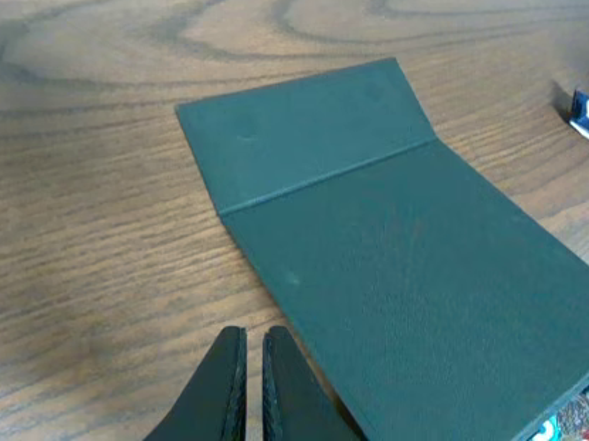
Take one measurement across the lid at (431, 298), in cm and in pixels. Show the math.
Actual size ≈ 25.6 cm
Endpoints: (229, 95), (547, 416)
Size in the image = sqrt((547 - 229)^2 + (416 - 95)^2) = 452 px
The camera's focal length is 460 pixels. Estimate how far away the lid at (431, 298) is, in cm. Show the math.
Depth = focal length * actual size / size in the image = 460 * 25.6 / 452 = 26.1 cm
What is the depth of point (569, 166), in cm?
42.4
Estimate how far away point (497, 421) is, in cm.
21.2
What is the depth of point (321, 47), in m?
0.364
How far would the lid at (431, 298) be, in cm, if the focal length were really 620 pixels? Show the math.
Depth = focal length * actual size / size in the image = 620 * 25.6 / 452 = 35.1 cm
